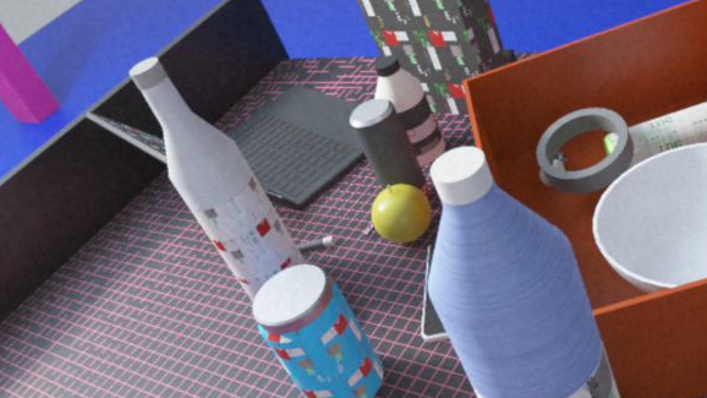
What distance is the spot at pixel 530,74 from the camera at? Use mm. 877
Range to the jar at 318,339? Use mm. 676
Looking at this photo, what's the depth of the bottle at 410,108? Use mm. 964
Between the spot at pixel 272,41 and the spot at pixel 564,66, which is further from where the shot was taken? spot at pixel 272,41
Could you estimate how far the can at 387,145 is from the camera? Use mm. 887
the depth at the spot at pixel 427,121? Use mm. 984
